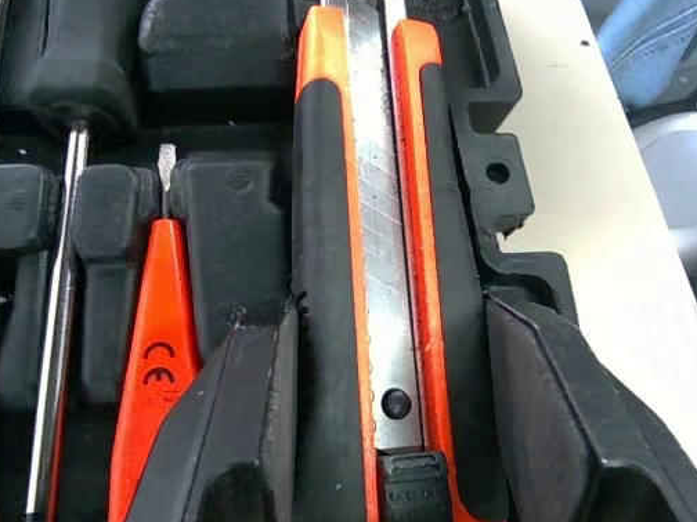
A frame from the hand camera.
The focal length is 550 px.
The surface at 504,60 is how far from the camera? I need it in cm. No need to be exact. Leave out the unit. 13
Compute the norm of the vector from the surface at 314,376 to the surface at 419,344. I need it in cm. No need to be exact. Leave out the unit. 2
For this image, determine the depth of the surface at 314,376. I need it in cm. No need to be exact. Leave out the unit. 8
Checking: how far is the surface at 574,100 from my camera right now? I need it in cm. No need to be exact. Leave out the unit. 16
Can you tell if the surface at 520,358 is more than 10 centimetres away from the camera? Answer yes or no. no
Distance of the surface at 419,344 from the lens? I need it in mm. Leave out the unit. 93
